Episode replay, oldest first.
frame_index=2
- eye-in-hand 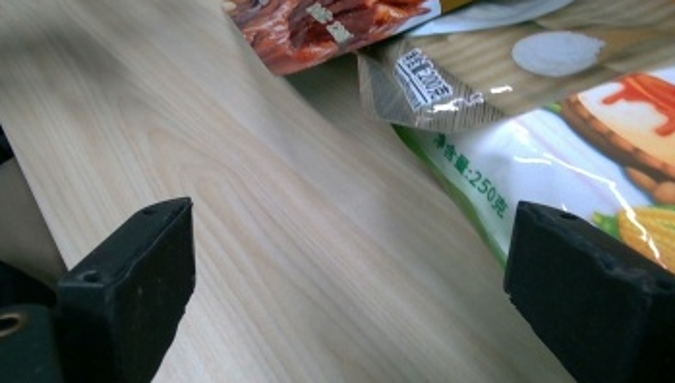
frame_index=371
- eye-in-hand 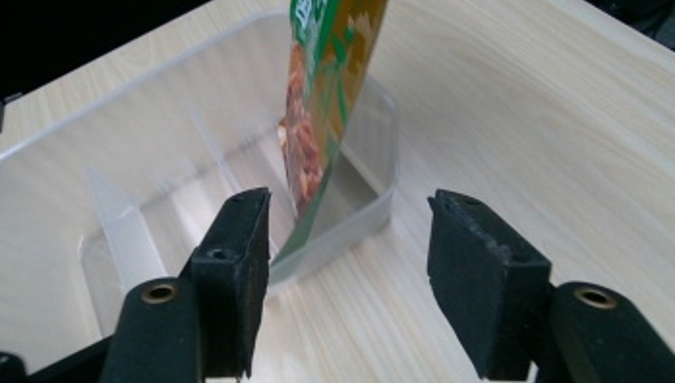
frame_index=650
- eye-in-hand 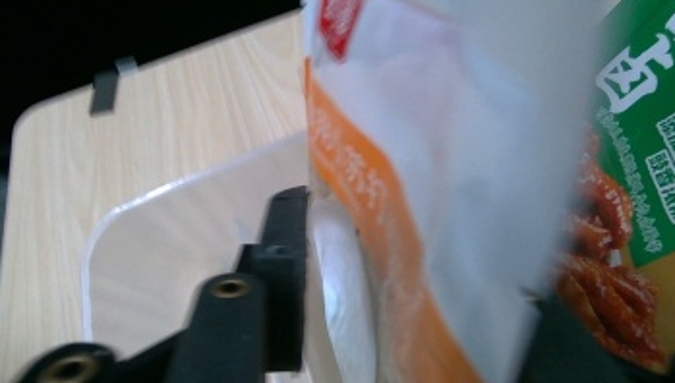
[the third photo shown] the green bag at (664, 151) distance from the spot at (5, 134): 47.5 inches
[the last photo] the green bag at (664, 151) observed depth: 5.5 inches
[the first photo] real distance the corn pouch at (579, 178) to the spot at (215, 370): 5.2 inches
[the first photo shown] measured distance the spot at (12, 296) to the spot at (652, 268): 13.5 inches
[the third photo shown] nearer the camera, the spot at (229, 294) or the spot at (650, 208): The spot at (229, 294)
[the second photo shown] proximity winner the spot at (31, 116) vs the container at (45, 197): The container at (45, 197)
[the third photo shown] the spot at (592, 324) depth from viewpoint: 5.9 inches
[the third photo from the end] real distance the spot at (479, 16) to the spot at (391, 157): 2.6 inches
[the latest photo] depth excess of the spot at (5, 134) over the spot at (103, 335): 30.3 inches
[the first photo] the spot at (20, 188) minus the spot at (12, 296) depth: 2.5 inches
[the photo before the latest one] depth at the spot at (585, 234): 10.5 inches
